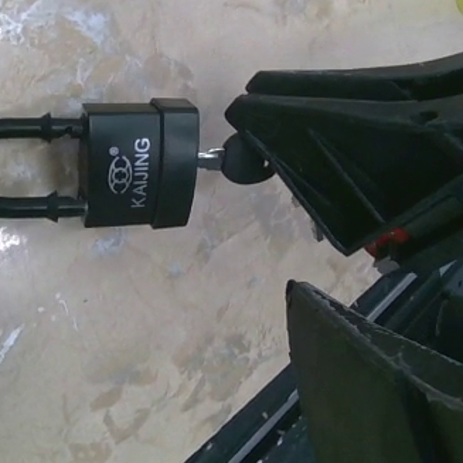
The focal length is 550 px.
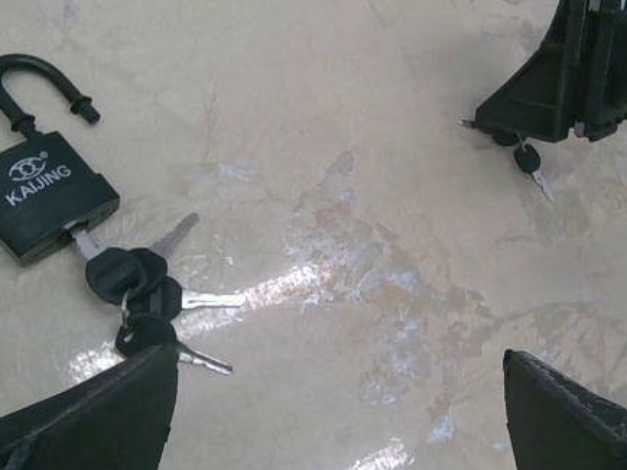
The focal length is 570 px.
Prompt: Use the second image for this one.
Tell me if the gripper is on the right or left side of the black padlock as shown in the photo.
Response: right

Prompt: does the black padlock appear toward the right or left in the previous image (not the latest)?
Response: left

